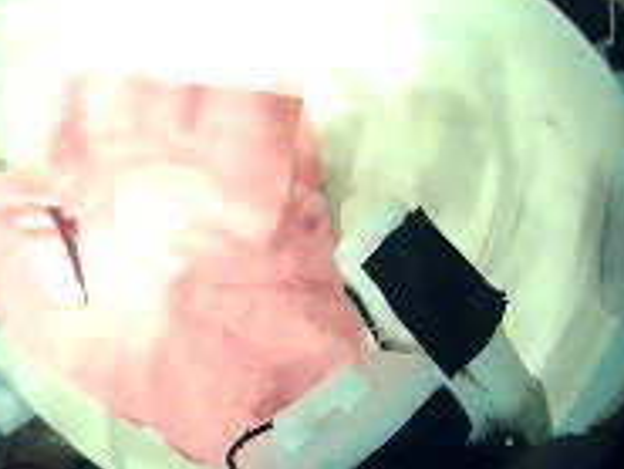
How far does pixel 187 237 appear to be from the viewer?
0.441ft

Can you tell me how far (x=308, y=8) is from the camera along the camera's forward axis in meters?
0.13

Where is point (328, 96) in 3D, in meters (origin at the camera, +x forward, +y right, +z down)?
(0.141, 0.014, -0.079)

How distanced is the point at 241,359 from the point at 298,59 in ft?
0.61

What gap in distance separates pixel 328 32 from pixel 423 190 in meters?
0.11

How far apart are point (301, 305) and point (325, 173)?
3.04 inches

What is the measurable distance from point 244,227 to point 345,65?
11.4cm

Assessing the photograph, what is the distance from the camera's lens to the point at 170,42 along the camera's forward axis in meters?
0.13

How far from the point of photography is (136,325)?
14.6 cm

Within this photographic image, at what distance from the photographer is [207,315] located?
0.473 feet

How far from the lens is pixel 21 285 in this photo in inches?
5.24

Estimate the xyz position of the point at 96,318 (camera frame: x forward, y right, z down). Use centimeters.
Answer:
(14.4, -15.5, 7.3)

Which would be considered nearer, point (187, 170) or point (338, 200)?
point (187, 170)

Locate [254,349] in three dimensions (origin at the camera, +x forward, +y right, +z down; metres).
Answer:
(0.147, -0.030, 0.069)

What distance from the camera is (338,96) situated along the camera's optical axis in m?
0.14

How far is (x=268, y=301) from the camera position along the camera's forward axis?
14.7cm

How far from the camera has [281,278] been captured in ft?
0.51

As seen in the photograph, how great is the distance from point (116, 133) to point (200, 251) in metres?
0.10

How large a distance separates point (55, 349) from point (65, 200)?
0.471ft

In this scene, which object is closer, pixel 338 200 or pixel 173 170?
pixel 173 170
